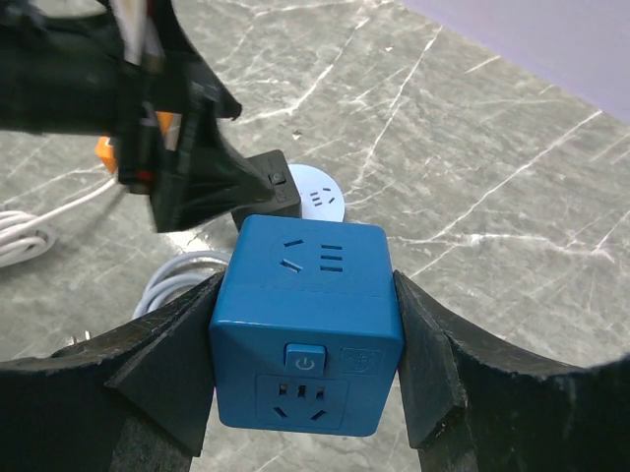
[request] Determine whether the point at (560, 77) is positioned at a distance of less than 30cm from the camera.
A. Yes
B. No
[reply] B.
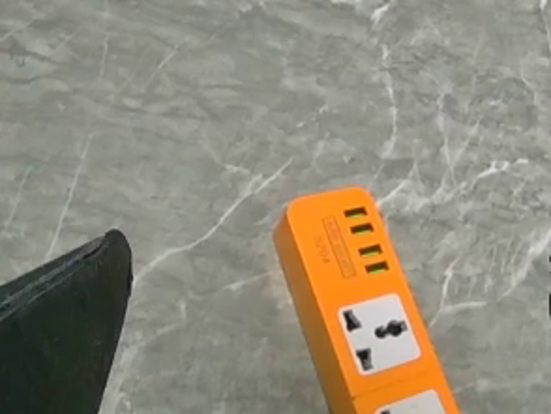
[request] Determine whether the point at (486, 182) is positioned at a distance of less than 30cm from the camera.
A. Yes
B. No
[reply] B.
